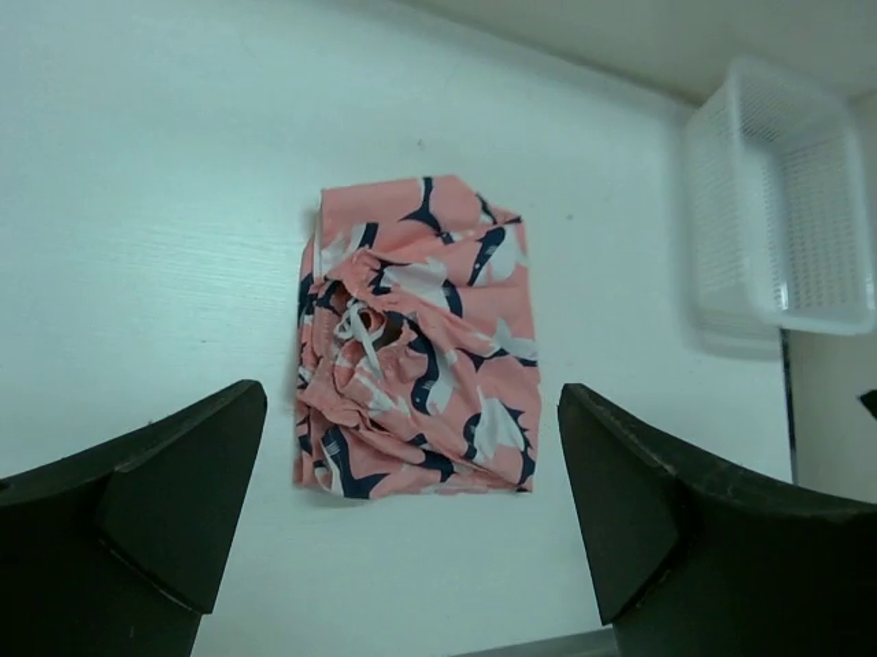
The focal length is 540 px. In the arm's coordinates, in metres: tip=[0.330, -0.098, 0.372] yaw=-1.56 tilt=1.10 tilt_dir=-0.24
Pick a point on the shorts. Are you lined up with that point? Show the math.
Shorts: pixel (411, 368)
Spot straight below the gripper: (248, 405)
Gap right in the picture ~ 0.139 m
Gap up in the picture ~ 0.035 m
Picture right, in the arm's axes = (cos(yaw), sin(yaw)) = (cos(-1.56), sin(-1.56)) = (0.011, -1.000)
Picture up, in the arm's axes = (-sin(yaw), cos(yaw)) = (1.000, 0.011)
Move = gap right * picture right + gap up * picture up = 0.139 * (0.011, -1.000) + 0.035 * (1.000, 0.011) = (0.037, -0.139) m
Goal = tip + move = (0.330, -0.098) + (0.037, -0.139) = (0.367, -0.237) m
Distance to move = sqrt(0.037**2 + (-0.139)**2) = 0.144 m
Lined up (within 0.02 m)? 0.144 >= 0.02, so no
